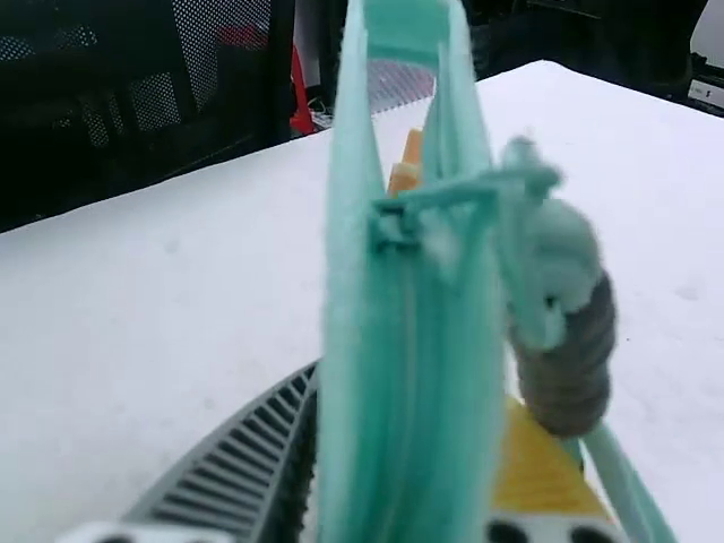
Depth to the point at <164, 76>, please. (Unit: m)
0.551 metres
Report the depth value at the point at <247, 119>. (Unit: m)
0.667 metres
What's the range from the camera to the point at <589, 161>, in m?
0.500 metres
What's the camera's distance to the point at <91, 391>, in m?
0.297 metres
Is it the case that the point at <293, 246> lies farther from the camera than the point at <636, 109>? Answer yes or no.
no
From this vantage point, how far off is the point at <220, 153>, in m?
0.670 metres
